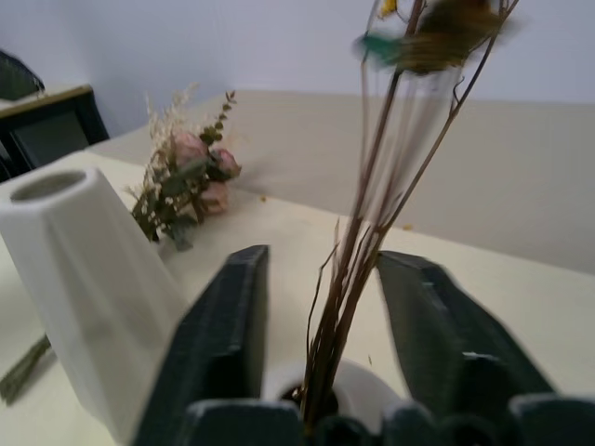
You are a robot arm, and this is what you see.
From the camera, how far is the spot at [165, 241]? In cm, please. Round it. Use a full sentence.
From where the picture was taken, the spot at [165, 241] is about 39 cm away.
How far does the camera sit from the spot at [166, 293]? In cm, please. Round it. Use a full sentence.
Looking through the camera, the spot at [166, 293] is about 19 cm away.
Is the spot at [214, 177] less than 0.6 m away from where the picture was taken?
Yes
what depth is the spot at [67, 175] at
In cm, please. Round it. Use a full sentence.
The spot at [67, 175] is at a depth of 18 cm.
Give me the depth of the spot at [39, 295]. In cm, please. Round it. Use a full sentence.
In this image, the depth of the spot at [39, 295] is roughly 17 cm.
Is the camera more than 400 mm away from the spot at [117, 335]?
No
